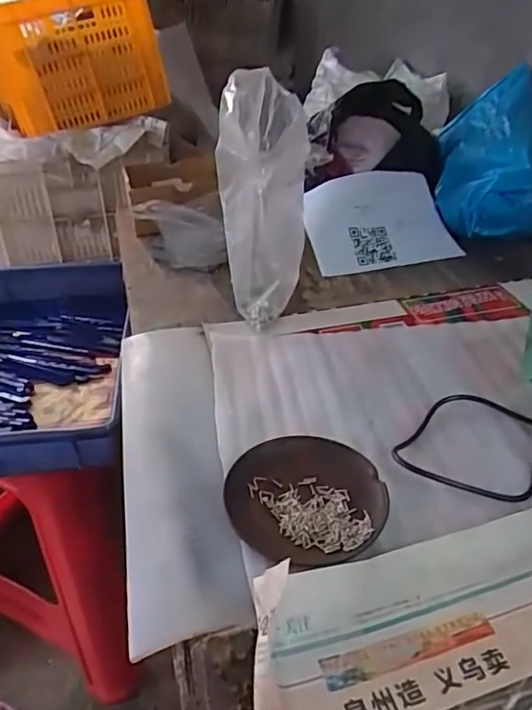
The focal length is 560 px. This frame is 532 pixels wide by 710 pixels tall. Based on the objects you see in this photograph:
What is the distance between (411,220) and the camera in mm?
779

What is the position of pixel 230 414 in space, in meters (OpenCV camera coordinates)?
(-0.032, 0.053, 0.489)

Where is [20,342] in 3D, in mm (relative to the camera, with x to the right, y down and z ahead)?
(-372, -20, 843)

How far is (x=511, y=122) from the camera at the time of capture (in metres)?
0.749

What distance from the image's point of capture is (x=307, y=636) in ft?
1.074

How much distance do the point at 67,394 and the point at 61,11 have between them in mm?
871

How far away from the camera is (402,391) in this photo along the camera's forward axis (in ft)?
1.685

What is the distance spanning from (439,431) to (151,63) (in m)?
1.123

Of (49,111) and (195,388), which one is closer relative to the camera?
(195,388)

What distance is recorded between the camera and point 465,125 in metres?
0.821

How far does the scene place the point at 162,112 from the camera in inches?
52.57

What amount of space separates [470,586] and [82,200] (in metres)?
1.134

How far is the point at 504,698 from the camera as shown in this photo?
12.11 inches

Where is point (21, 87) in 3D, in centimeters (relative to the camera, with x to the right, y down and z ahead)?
(-52.3, -57.2, 119.1)

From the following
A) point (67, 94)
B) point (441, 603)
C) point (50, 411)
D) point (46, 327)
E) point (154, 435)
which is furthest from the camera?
point (67, 94)

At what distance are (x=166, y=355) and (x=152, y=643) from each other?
29.1 cm

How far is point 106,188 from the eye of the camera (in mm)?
1279

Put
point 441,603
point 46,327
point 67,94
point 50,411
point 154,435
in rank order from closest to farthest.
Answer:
point 441,603
point 154,435
point 50,411
point 46,327
point 67,94

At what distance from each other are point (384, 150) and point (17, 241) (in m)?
0.878

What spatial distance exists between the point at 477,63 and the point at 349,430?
0.793 metres

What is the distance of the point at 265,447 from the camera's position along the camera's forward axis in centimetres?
44.4

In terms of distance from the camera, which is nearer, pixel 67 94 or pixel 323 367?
pixel 323 367

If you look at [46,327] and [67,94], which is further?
[67,94]
